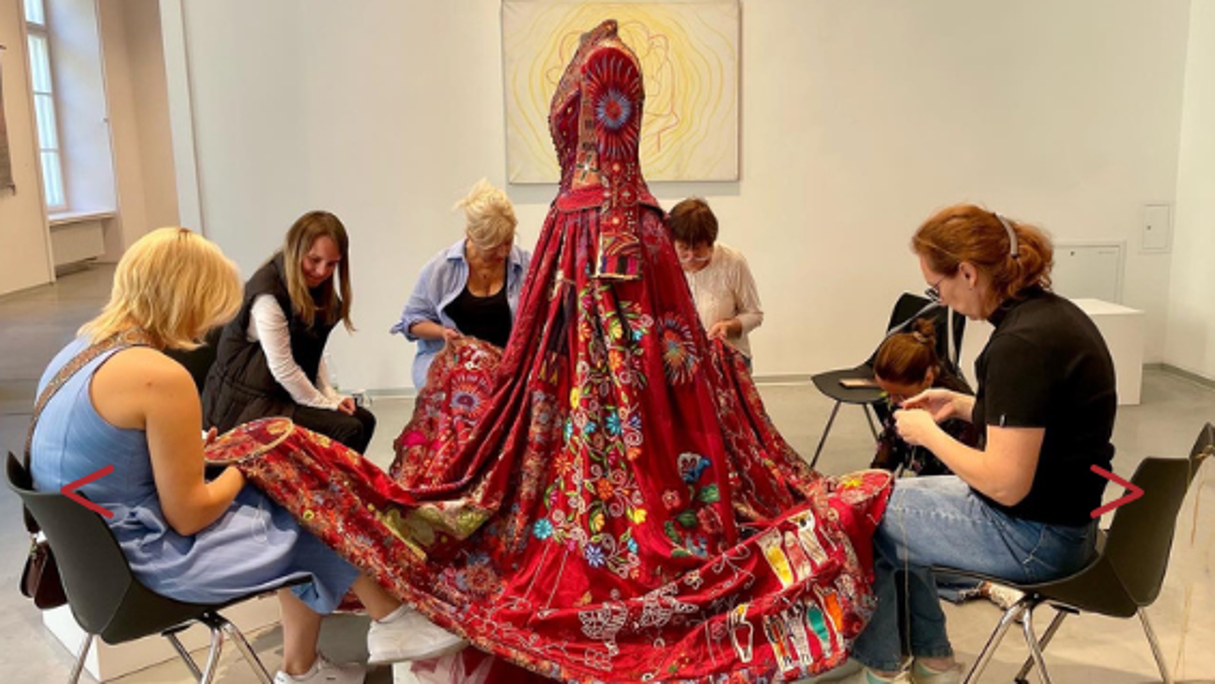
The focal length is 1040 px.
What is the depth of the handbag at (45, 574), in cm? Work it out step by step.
Edges: (32, 538), (52, 608)
True size: about 15.6 cm
Apparent size = sqrt((52 - 32)^2 + (608 - 538)^2) = 73 px
Depth = focal length * true size / apparent size = 1040 * 15.6 / 73 = 222.2 cm
